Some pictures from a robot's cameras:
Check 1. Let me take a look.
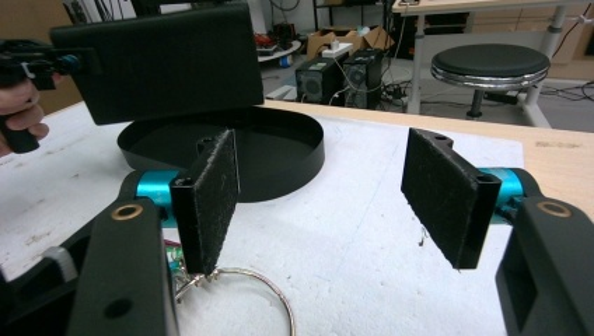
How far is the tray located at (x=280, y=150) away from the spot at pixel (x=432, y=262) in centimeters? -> 21.8 cm
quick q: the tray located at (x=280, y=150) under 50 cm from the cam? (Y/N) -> Y
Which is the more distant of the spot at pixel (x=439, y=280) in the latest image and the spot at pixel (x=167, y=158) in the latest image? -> the spot at pixel (x=167, y=158) in the latest image
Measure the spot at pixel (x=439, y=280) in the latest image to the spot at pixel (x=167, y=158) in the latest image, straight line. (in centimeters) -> 34.1 cm
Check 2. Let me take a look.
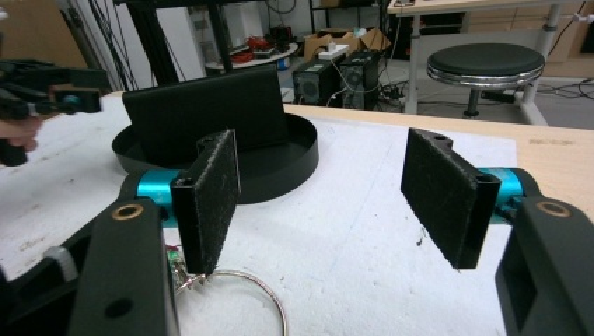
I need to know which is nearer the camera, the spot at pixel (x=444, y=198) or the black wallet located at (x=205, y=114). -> the spot at pixel (x=444, y=198)
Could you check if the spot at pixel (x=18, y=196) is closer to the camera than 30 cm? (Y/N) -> N
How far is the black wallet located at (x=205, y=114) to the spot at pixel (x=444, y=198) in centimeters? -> 32.9 cm
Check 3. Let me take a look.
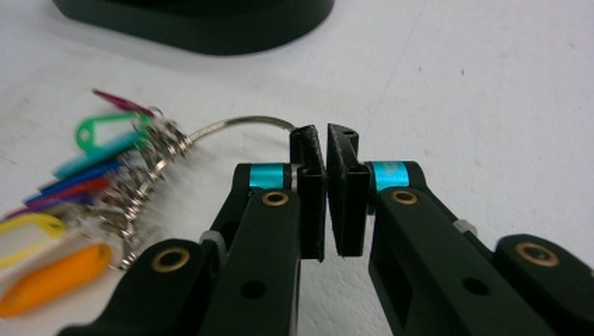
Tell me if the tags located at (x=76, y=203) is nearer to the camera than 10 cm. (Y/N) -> N
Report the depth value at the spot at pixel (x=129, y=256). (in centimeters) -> 13.6 cm
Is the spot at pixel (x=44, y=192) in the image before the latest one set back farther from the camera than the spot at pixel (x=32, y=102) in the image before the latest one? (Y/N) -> Y
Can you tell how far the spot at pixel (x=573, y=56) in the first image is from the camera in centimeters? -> 186.6 cm
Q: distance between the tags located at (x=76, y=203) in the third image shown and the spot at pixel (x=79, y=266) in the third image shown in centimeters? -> 2.9 cm
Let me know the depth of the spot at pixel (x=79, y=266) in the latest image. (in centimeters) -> 13.0 cm
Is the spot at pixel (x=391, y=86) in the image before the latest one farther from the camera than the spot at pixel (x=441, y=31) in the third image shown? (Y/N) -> Y
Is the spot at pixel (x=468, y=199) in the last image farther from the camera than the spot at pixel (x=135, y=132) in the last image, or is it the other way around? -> the spot at pixel (x=135, y=132) in the last image
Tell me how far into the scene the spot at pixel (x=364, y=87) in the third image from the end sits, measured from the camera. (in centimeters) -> 170.5 cm
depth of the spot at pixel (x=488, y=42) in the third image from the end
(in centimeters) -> 148.1 cm
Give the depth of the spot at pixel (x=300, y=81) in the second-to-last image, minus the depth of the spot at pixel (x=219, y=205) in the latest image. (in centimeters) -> 150.1 cm
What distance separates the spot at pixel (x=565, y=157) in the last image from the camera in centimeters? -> 14.9 cm
